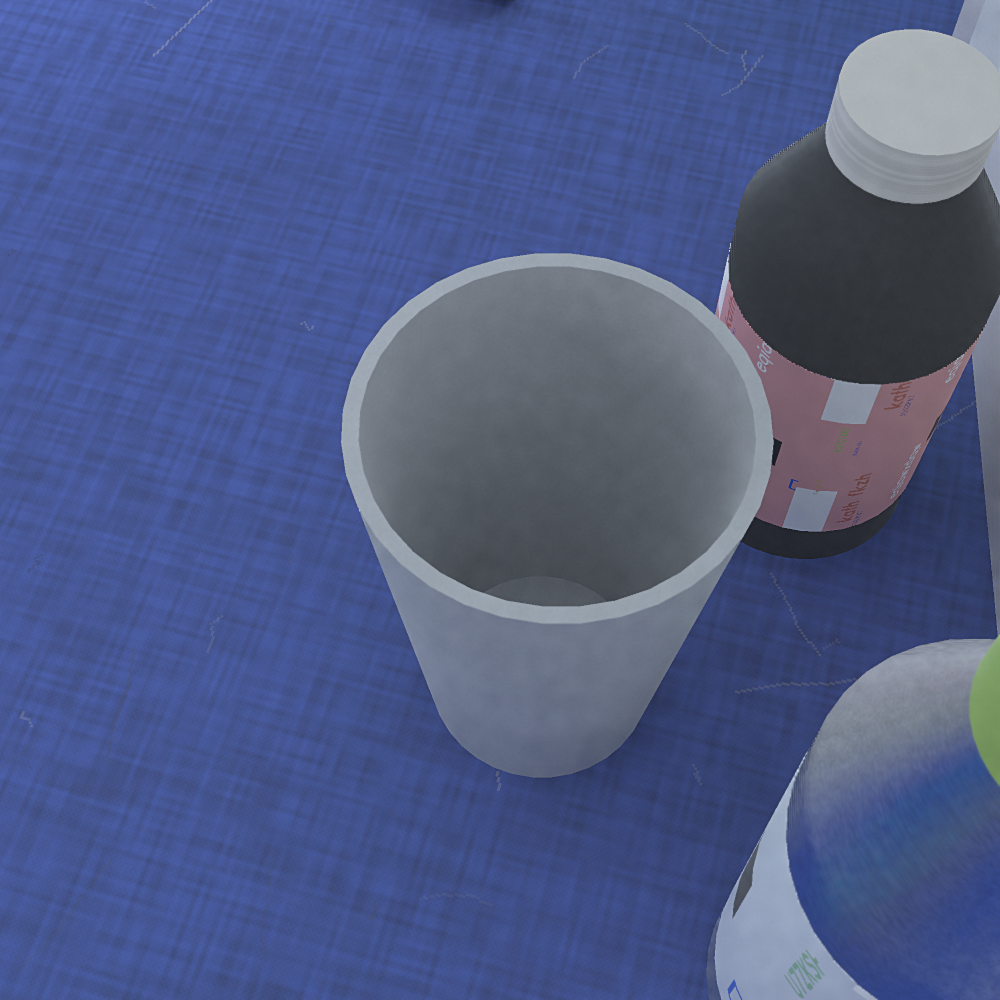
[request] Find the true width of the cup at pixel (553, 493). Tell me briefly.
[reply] Probably around 7.2 cm.
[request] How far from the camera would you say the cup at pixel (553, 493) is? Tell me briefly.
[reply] 34.2 cm, roughly.
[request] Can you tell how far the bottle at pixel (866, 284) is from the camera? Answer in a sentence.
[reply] It's 29.1 cm away.
